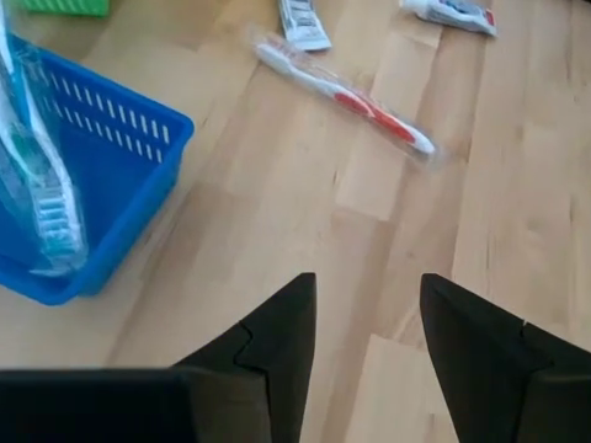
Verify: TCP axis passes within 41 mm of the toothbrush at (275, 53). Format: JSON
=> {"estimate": false}
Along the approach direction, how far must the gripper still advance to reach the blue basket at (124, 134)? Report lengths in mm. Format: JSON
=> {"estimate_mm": 152}
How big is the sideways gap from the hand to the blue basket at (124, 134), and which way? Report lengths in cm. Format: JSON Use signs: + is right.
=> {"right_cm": -14.0}
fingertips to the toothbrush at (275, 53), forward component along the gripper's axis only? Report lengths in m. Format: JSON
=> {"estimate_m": 0.241}
